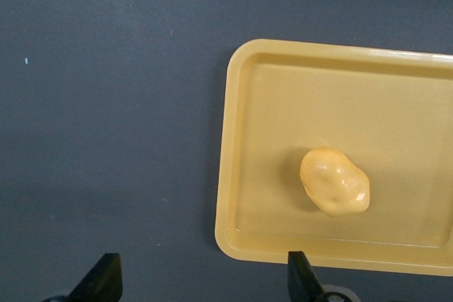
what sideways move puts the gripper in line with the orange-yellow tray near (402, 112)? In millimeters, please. Roughly 221mm right.
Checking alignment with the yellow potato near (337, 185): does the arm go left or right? Easy: right.
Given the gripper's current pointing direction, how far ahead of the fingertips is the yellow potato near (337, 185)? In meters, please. Still 0.177m.
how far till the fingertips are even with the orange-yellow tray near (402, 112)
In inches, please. Approx. 8.6in.
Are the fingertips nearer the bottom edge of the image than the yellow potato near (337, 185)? Yes.
